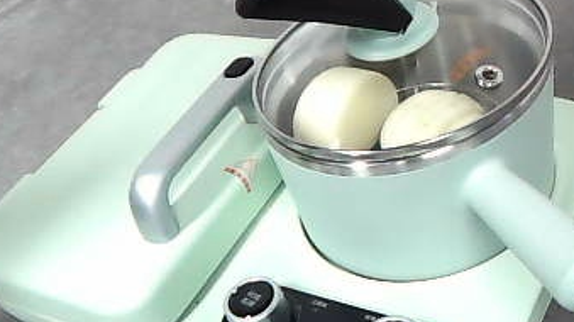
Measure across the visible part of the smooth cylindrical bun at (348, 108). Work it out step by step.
Actual size ≈ 5.1 cm
Edges: (298, 100), (387, 115)
Apparent size = √((387 - 298)² + (115 - 100)²) = 90 px
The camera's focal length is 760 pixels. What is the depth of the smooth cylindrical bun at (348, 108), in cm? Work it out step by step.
Depth = focal length × actual size / apparent size = 760 × 5.1 / 90 = 43.1 cm
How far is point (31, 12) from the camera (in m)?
0.95
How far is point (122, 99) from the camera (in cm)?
56.5
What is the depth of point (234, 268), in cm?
45.9
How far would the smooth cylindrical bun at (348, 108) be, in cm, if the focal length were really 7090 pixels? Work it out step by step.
Depth = focal length × actual size / apparent size = 7090 × 5.1 / 90 = 401.8 cm
